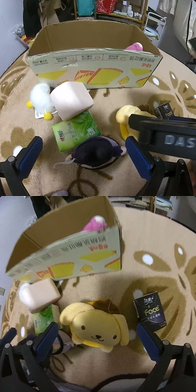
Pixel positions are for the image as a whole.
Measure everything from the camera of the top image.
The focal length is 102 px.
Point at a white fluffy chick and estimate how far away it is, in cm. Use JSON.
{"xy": [41, 99], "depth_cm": 17.0}
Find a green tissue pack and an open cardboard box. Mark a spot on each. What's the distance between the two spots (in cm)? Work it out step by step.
Green tissue pack: pixel (75, 132), depth ≈ 16.3 cm
Open cardboard box: pixel (94, 66), depth ≈ 16.1 cm
Difference in the image plane ≈ 11.4 cm
Depth difference = 16.3 - 16.1 = 0.2 cm
Straight-line distance = √(difference in the image plane² + depth difference²) = √(11.4² + 0.2²) = 11.4 cm
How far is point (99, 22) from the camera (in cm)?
18.8
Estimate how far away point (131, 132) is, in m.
0.145
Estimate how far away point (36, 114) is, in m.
0.195
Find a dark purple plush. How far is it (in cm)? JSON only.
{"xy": [97, 154], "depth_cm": 9.2}
